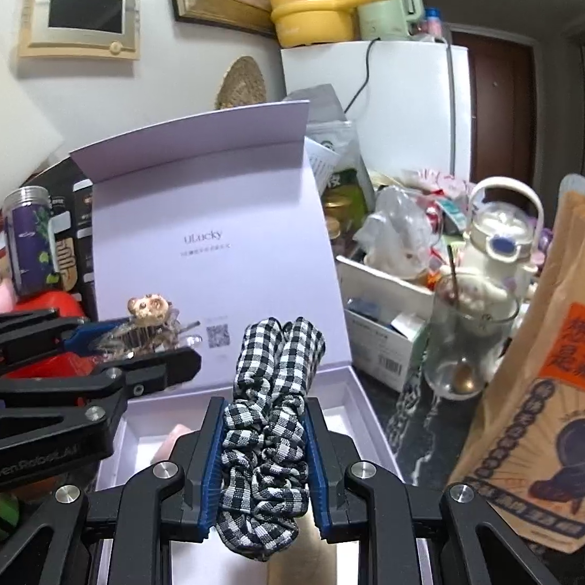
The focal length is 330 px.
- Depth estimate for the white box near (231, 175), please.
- about 28.9 cm
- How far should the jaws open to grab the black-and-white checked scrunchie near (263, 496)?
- about 2.5 cm
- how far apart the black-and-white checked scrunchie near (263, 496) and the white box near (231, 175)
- about 27.8 cm
